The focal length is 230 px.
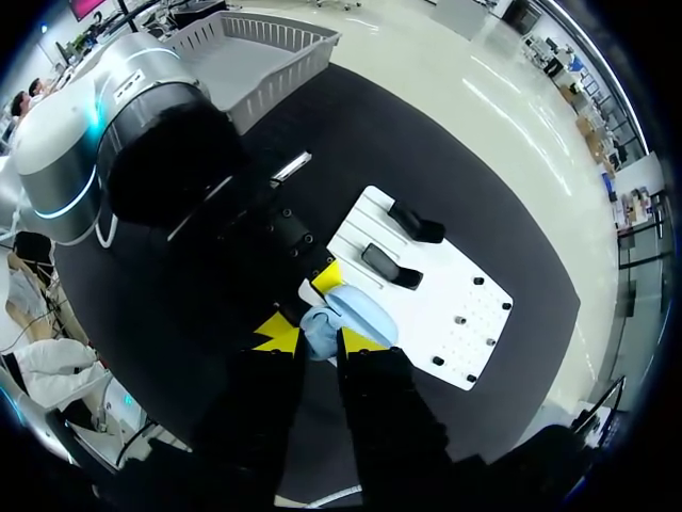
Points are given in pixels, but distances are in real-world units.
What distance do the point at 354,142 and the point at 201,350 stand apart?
33.0 cm

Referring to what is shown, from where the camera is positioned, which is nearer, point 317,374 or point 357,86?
point 317,374

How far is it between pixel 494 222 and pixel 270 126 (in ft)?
1.20

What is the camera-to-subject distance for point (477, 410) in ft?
0.77

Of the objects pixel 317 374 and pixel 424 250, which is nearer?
pixel 317 374

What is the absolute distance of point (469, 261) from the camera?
10.36 inches

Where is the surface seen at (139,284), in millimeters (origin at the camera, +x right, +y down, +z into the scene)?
(-258, 48, 224)

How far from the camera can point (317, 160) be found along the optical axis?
0.882ft

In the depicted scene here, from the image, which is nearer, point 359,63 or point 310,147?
point 310,147

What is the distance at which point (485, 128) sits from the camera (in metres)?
0.32

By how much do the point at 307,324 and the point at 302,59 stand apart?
325 millimetres

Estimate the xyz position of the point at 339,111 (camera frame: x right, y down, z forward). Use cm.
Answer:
(1.6, -20.1, 28.5)

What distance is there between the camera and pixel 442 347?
24.4 cm

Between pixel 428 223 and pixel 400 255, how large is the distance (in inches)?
1.99

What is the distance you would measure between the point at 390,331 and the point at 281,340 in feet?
0.20

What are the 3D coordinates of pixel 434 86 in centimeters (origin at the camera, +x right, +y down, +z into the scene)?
(20.9, -32.0, 32.3)

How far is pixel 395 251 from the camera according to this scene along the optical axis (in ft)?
0.84

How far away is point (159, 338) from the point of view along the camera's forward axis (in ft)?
0.71

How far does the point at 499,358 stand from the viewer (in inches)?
9.82

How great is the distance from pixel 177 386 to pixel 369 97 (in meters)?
0.51

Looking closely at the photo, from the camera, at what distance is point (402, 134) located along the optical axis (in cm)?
28.8
